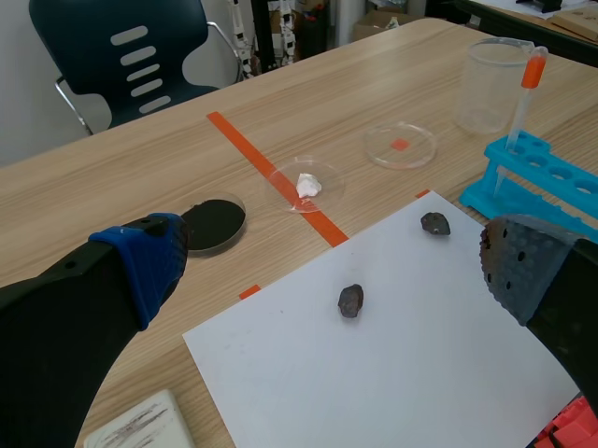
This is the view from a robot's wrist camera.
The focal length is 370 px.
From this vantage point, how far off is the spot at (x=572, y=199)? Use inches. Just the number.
11.6
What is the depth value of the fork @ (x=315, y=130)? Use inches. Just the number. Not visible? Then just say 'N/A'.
N/A
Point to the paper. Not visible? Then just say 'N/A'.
(x=420, y=355)
